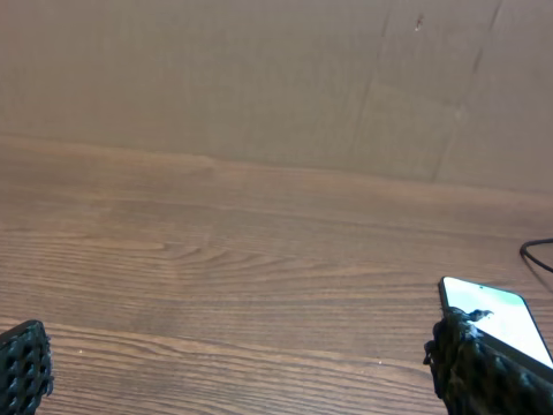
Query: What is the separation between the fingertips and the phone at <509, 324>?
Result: around 13.8 inches
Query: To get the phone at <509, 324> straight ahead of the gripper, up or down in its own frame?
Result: down
